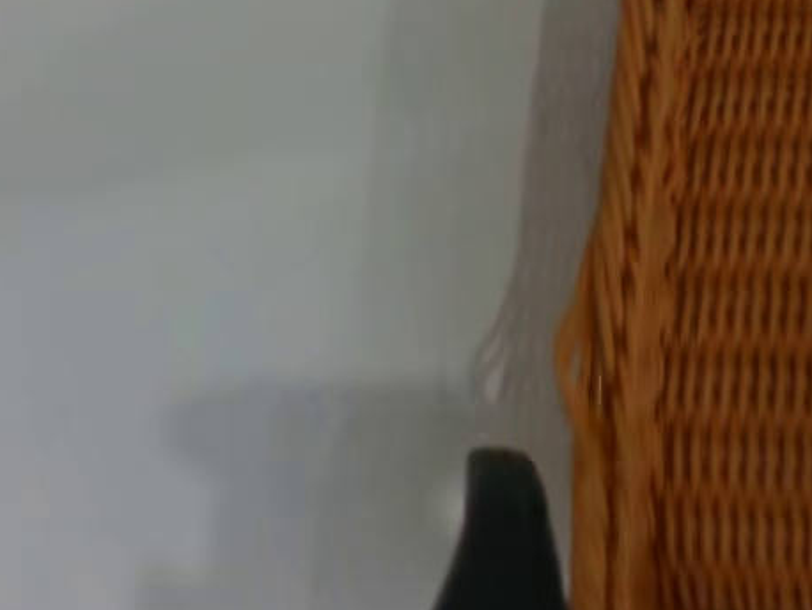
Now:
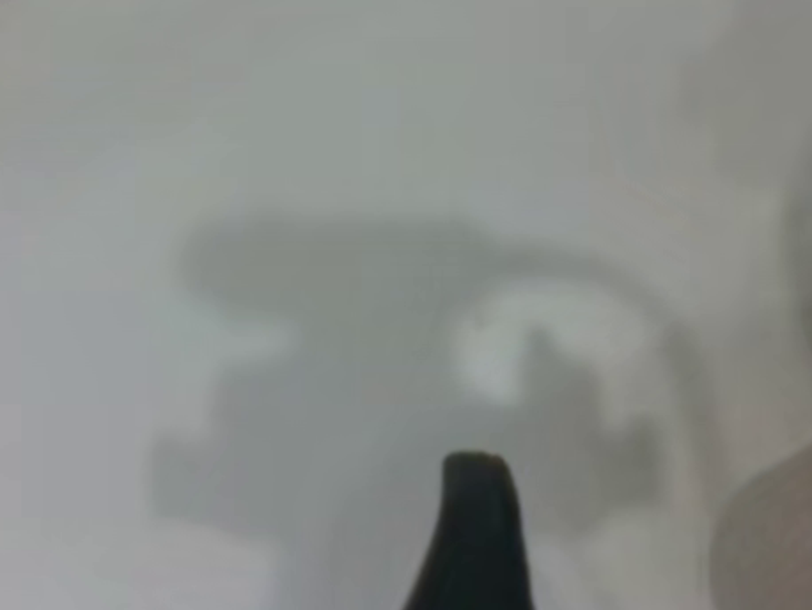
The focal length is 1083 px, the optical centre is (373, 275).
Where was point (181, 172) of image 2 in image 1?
out of view
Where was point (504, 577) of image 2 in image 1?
on the gripper
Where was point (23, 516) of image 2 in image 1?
[78, 191]
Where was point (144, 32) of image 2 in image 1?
out of view
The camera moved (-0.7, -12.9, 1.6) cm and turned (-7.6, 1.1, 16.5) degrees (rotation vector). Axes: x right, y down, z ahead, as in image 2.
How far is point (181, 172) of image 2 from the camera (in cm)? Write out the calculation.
Match in image 1: out of view, so can't triangulate
Depth ≈ 37.5 cm
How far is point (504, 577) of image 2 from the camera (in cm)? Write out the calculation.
Match in image 1: it moves with the camera, so can't triangulate
Depth ≈ 9.8 cm
